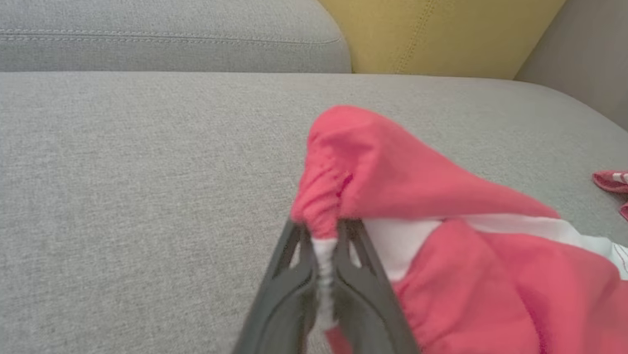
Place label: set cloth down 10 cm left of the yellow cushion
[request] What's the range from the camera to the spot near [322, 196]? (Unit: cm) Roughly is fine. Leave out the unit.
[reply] 9
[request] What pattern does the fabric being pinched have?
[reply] It's pinkish red with a white stripe or band running across it.
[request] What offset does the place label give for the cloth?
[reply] 10 cm
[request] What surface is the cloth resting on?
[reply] It's on a grey upholstered seat that looks like a sofa.
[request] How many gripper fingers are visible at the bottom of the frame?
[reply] Two gripper fingers are visible.
